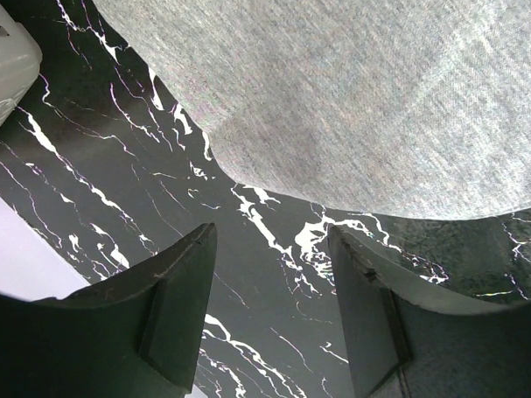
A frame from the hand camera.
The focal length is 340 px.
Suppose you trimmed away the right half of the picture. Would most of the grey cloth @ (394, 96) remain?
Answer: No
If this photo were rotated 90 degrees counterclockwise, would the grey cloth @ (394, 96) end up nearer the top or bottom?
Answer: Top
